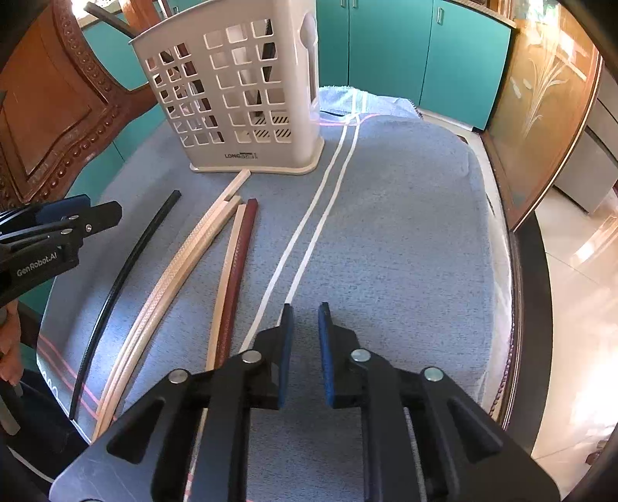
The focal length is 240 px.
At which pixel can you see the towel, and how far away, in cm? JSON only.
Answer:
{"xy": [406, 216], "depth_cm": 15.7}

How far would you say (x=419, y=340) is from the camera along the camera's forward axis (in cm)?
11.3

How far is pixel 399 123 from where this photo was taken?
195 mm

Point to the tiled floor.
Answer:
[579, 309]

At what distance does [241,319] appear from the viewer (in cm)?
13.4

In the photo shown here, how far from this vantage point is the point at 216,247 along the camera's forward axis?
6.41 inches

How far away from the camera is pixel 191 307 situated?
138mm

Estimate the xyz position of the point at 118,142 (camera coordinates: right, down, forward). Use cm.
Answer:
(-58.8, -34.0, 51.0)

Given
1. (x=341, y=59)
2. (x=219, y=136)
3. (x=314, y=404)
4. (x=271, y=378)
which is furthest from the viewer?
(x=341, y=59)

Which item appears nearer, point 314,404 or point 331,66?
point 314,404

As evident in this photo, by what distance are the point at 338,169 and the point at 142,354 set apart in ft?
0.68

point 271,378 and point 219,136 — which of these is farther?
point 219,136

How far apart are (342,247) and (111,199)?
0.806 ft

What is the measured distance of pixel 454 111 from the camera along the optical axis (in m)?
0.98

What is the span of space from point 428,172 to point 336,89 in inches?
6.55

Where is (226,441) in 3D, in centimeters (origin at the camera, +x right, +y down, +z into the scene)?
(-1.9, 4.6, 4.1)

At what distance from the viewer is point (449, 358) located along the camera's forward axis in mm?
103

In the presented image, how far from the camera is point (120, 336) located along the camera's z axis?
0.12m

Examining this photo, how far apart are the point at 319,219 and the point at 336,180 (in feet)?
0.14
